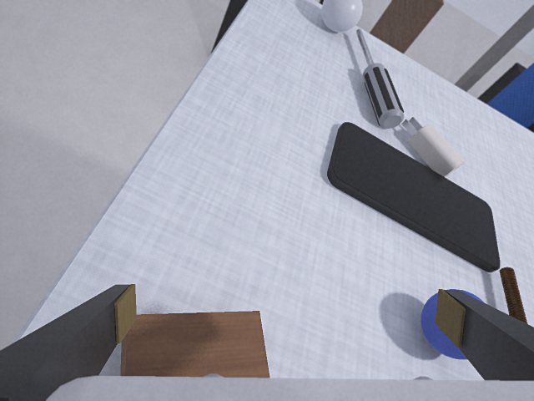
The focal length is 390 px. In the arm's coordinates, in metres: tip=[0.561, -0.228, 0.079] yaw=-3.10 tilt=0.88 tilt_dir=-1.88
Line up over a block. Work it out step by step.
Block: at (195, 345)
Going straight down, the gripper lands at: (235, 343)
Error right in the picture ≈ -0.018 m
Error up in the picture ≈ -0.002 m
Picture right, in the arm's axes = (cos(yaw), sin(yaw)) = (cos(-3.10), sin(-3.10)) = (-0.999, -0.042)
Picture up, in the arm's axes = (-sin(yaw), cos(yaw)) = (0.042, -0.999)
Move = error right · picture right + error up · picture up = -0.018 · (-0.999, -0.042) + (-0.002) · (0.042, -0.999) = (0.018, 0.003) m
Goal = tip + move = (0.561, -0.228) + (0.018, 0.003) = (0.579, -0.225) m
Length of the move = √(0.018² + 0.003²) = 0.018 m
Lined up before the move (within 0.02 m)? 0.018 < 0.02, so yes
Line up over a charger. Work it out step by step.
Charger: at (432, 148)
Going straight down, the gripper lands at: (235, 343)
Error right in the picture ≈ 0.173 m
Error up in the picture ≈ 0.190 m
Picture right, in the arm's axes = (cos(yaw), sin(yaw)) = (cos(-3.10), sin(-3.10)) = (-0.999, -0.042)
Picture up, in the arm's axes = (-sin(yaw), cos(yaw)) = (0.042, -0.999)
Move = error right · picture right + error up · picture up = 0.173 · (-0.999, -0.042) + 0.190 · (0.042, -0.999) = (-0.165, -0.197) m
Goal = tip + move = (0.561, -0.228) + (-0.165, -0.197) = (0.396, -0.425) m
Length of the move = √((-0.165)² + (-0.197)²) = 0.257 m
Lined up before the move (within 0.02 m)? 0.257 ≥ 0.02, so no
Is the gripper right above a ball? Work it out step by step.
Ball: at (341, 14)
Going straight down, the gripper lands at: (235, 343)
Error right in the picture ≈ 0.092 m
Error up in the picture ≈ 0.337 m
Picture right, in the arm's axes = (cos(yaw), sin(yaw)) = (cos(-3.10), sin(-3.10)) = (-0.999, -0.042)
Picture up, in the arm's axes = (-sin(yaw), cos(yaw)) = (0.042, -0.999)
Move = error right · picture right + error up · picture up = 0.092 · (-0.999, -0.042) + 0.337 · (0.042, -0.999) = (-0.078, -0.341) m
Goal = tip + move = (0.561, -0.228) + (-0.078, -0.341) = (0.483, -0.569) m
Length of the move = √((-0.078)² + (-0.341)²) = 0.350 m
Lined up (within 0.02 m)? 0.350 ≥ 0.02, so no
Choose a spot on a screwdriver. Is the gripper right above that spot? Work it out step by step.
Screwdriver: at (380, 90)
Going straight down, the gripper lands at: (235, 343)
Error right in the picture ≈ 0.126 m
Error up in the picture ≈ 0.242 m
Picture right, in the arm's axes = (cos(yaw), sin(yaw)) = (cos(-3.10), sin(-3.10)) = (-0.999, -0.042)
Picture up, in the arm's axes = (-sin(yaw), cos(yaw)) = (0.042, -0.999)
Move = error right · picture right + error up · picture up = 0.126 · (-0.999, -0.042) + 0.242 · (0.042, -0.999) = (-0.116, -0.247) m
Goal = tip + move = (0.561, -0.228) + (-0.116, -0.247) = (0.445, -0.475) m
Length of the move = √((-0.116)² + (-0.247)²) = 0.273 m
Lined up (within 0.02 m)? 0.273 ≥ 0.02, so no
